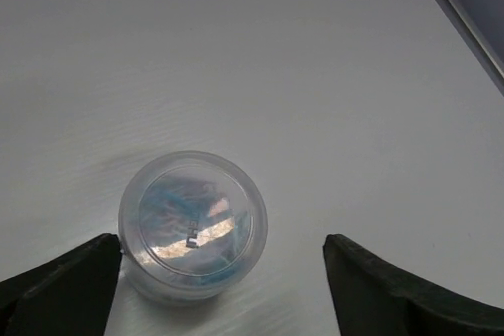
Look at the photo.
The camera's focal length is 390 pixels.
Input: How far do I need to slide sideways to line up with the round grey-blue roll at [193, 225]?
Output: 1.1 cm left
